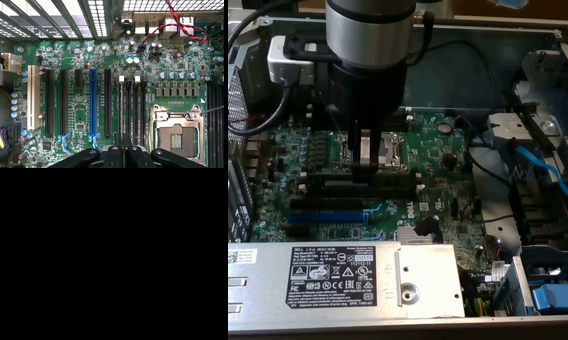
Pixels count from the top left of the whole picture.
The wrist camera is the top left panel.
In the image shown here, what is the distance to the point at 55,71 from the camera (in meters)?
0.196

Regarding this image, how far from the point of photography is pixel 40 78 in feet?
0.636

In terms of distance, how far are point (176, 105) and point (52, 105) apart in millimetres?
174

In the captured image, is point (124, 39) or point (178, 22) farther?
point (124, 39)

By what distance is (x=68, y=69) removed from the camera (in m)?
0.197

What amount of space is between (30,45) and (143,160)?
0.672ft

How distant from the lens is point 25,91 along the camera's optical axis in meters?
0.193

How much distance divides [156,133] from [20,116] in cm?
19.4

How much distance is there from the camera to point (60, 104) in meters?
0.193

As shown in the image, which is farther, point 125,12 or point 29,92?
point 29,92

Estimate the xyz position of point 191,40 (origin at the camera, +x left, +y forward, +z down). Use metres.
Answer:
(-0.114, 0.195, -0.064)

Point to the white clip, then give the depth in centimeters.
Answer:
[121,79], 17.7 centimeters

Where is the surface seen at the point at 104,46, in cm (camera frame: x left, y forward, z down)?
(1.0, 19.7, -5.5)

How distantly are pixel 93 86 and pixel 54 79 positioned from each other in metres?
0.059

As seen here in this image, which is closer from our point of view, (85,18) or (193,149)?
(85,18)

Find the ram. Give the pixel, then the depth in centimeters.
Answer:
(121, 104), 18.4 centimeters

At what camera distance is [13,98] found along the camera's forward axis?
0.188m

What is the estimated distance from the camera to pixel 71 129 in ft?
0.640

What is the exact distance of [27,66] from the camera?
19.6 cm
